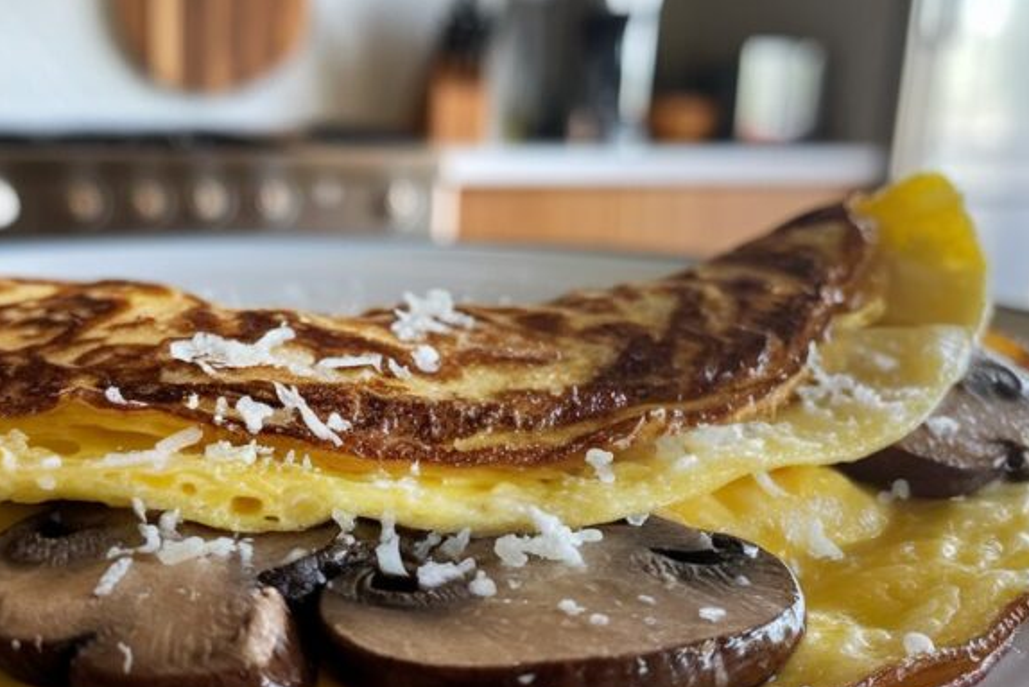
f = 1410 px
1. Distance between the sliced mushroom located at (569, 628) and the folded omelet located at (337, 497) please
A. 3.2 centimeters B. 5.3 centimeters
A
